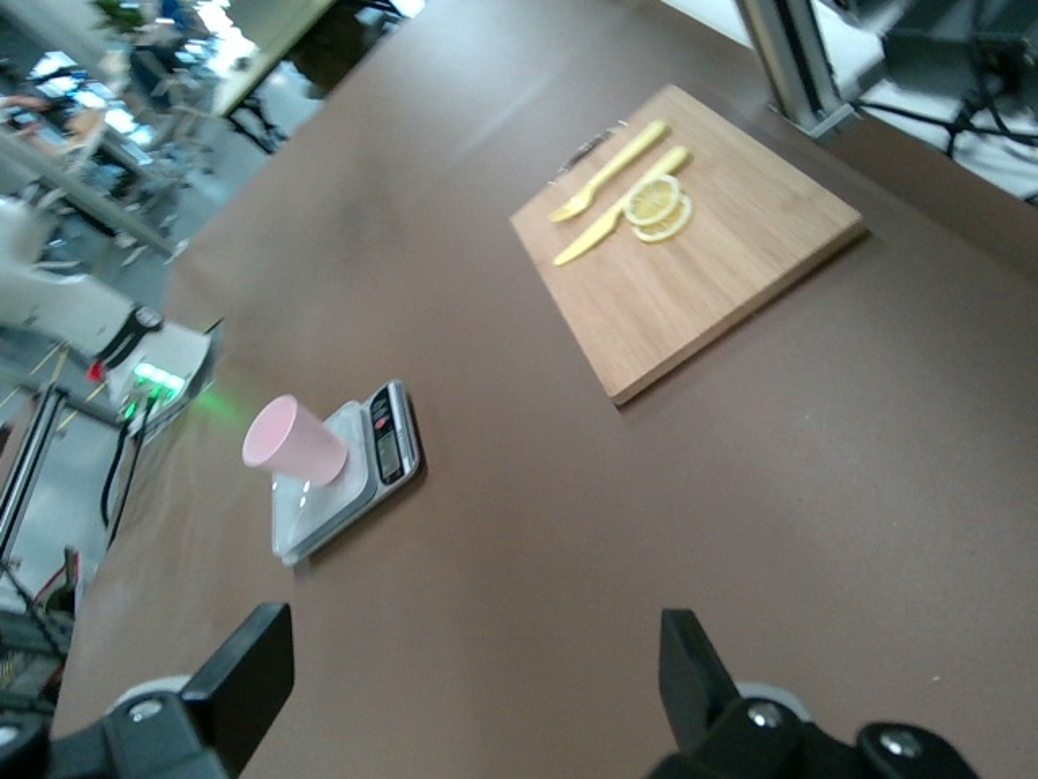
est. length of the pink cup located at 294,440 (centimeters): 10.2
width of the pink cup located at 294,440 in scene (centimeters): 6.6
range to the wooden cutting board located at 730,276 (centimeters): 51.8
